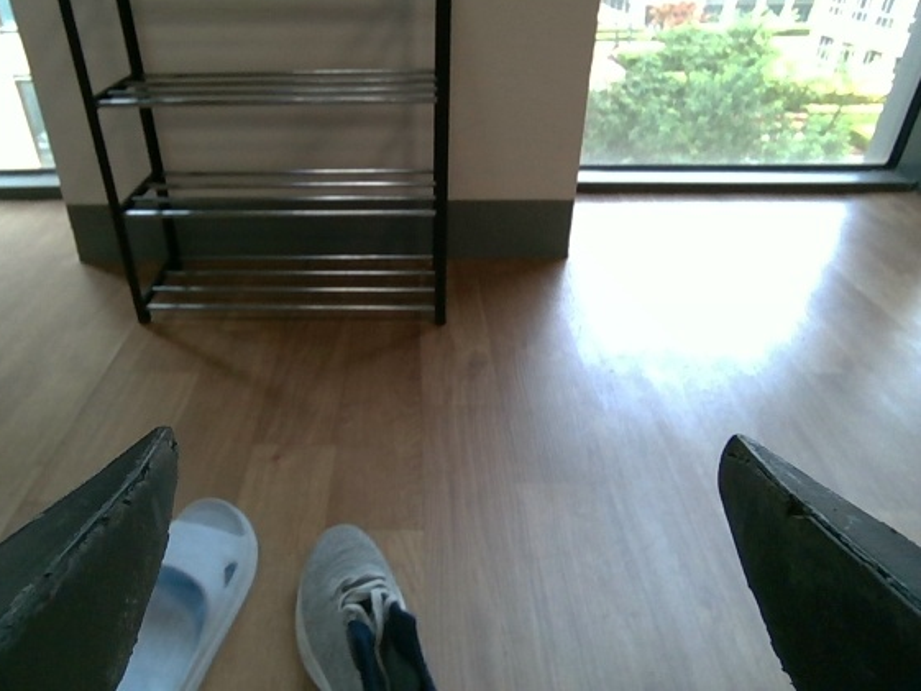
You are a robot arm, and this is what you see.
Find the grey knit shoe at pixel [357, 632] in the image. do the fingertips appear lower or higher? Higher.
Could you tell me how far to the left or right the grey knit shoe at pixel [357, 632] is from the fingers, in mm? 37 millimetres left.
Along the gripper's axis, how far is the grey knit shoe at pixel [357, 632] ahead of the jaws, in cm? 21.8 centimetres.
